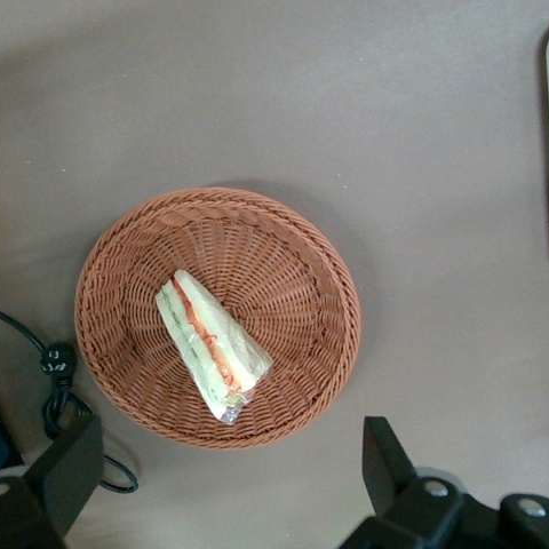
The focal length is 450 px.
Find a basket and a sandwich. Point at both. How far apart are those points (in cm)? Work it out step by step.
Basket: at (134, 246), depth ~ 45.2 cm
Sandwich: at (213, 342), depth ~ 41.8 cm
Difference in the image plane ~ 12.6 cm
Depth difference = 45.2 - 41.8 = 3.4 cm
Straight-line distance = sqrt(difference in the image plane**2 + depth difference**2) = sqrt(12.6**2 + 3.4**2) = 13.1 cm
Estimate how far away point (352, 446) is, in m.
0.561
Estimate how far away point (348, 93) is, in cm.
43.2
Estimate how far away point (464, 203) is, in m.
0.464
